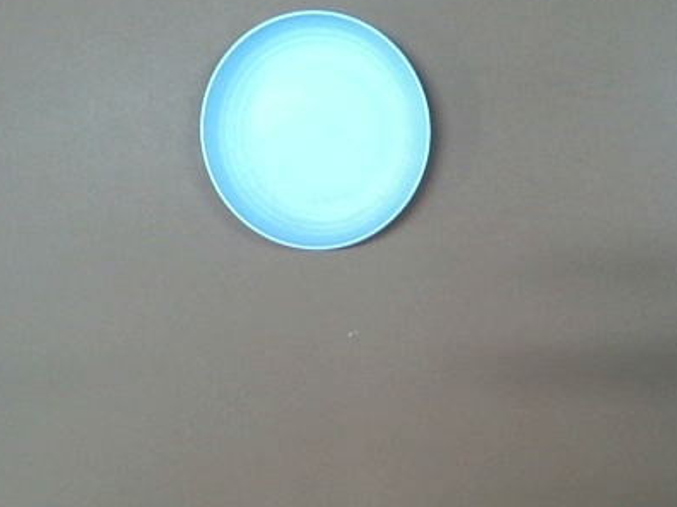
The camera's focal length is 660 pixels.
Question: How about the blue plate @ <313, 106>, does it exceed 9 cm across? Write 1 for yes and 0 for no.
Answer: 1

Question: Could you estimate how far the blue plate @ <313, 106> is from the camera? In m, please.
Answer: Roughly 0.577 m.

